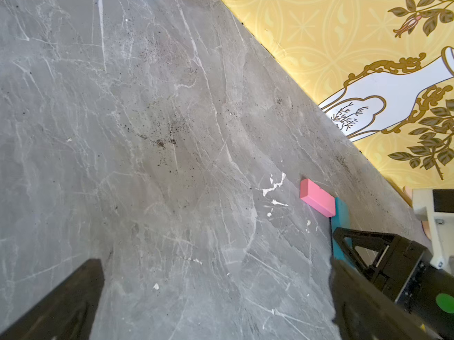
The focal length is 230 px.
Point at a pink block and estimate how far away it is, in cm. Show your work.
Pixel: (312, 194)
Opposite edges: (300, 186), (335, 211)
Span in the image = √((335 - 300)² + (211 - 186)²) = 43 px
Real span ≈ 6.6 cm
Depth = focal length · real span / span in the image = 230 · 6.6 / 43 = 35.3 cm
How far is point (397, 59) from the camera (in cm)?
41.9
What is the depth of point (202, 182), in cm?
25.9
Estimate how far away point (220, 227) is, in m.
0.249
